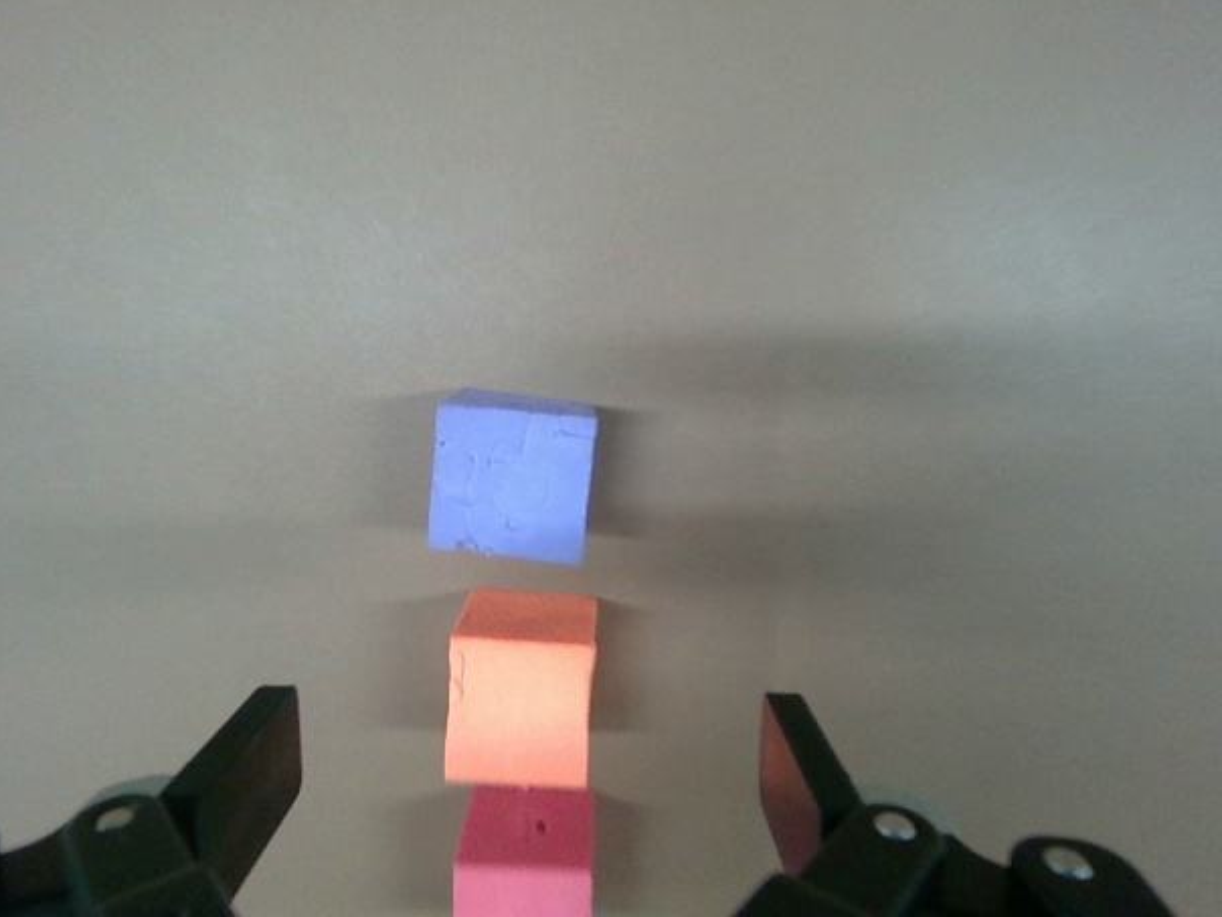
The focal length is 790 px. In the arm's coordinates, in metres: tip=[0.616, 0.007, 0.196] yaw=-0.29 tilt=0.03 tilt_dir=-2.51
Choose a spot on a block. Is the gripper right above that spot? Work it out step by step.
Block: at (514, 456)
Where the gripper would land: (561, 557)
Offset right in the image ≈ -0.016 m
Offset up in the image ≈ 0.041 m
Image right, in the arm's axes = (cos(yaw), sin(yaw)) = (cos(-0.29), sin(-0.29)) = (0.958, -0.286)
Image up, in the arm's axes = (-sin(yaw), cos(yaw)) = (0.286, 0.958)
Move = offset right × image right + offset up × image up = -0.016 × (0.958, -0.286) + 0.041 × (0.286, 0.958) = (-0.004, 0.044) m
New position = tip + move = (0.616, 0.007) + (-0.004, 0.044) = (0.612, 0.051) m
Distance to move = √((-0.004)² + 0.044²) = 0.044 m
Lined up (within 0.02 m)? 0.044 ≥ 0.02, so no
